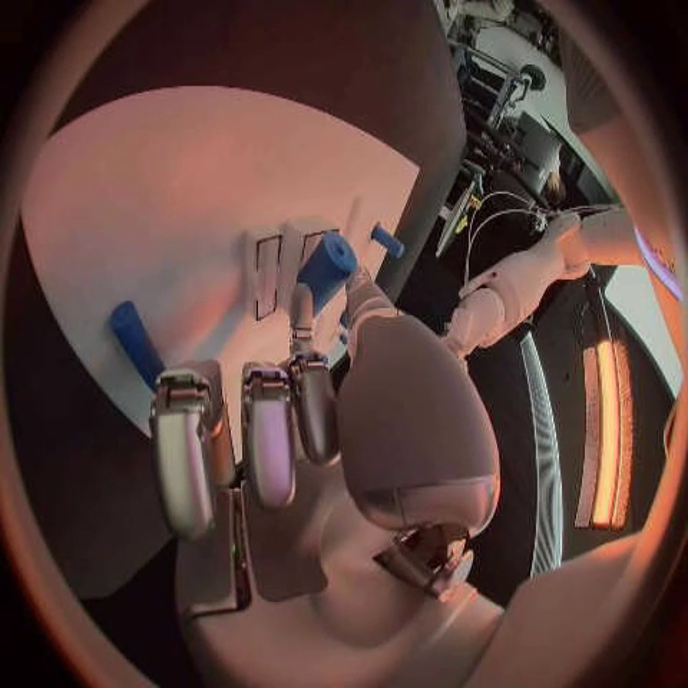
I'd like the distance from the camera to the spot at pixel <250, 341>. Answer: 166 mm
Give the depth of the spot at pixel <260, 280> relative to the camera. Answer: 121 mm
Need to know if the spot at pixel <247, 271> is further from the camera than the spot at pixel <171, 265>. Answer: yes
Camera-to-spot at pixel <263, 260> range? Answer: 114 mm
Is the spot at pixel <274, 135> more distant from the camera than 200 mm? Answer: no
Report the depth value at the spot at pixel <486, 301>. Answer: 286 mm
